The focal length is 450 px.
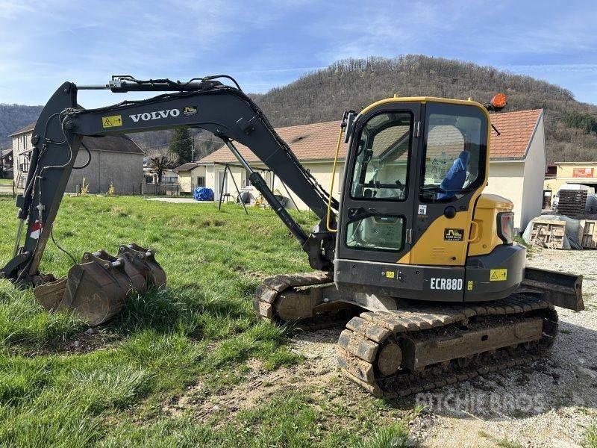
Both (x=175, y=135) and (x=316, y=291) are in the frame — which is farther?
(x=175, y=135)

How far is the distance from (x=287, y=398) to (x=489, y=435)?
5.71 feet

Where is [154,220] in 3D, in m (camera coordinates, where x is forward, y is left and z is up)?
(15.98, 5.11, 0.12)

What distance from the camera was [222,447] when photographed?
3291 millimetres

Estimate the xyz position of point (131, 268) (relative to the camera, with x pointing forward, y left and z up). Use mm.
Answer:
(5980, 2221, -591)

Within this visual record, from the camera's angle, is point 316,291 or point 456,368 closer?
point 456,368

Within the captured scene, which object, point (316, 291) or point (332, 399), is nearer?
point (332, 399)

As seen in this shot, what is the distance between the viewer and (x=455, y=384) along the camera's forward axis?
4645 millimetres

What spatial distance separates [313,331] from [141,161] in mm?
46244

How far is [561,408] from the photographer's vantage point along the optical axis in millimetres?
4281

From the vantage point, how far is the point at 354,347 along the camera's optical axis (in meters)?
4.24

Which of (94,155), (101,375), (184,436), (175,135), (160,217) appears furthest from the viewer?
(175,135)

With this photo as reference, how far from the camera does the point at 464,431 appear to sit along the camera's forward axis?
3.80m

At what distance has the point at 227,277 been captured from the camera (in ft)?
26.9

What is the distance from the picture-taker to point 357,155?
476 cm

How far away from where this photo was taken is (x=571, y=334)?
6.34 m

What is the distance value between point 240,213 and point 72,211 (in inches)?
271

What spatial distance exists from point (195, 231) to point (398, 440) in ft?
38.5

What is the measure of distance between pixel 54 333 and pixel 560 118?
67.1 metres

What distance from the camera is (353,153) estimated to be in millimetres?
4750

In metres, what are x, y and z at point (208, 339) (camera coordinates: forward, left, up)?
(5.31, 1.06, -1.36)

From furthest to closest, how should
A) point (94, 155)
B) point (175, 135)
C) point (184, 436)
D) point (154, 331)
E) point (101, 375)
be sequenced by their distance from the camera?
point (175, 135) → point (94, 155) → point (154, 331) → point (101, 375) → point (184, 436)

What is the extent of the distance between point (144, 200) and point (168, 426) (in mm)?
22546
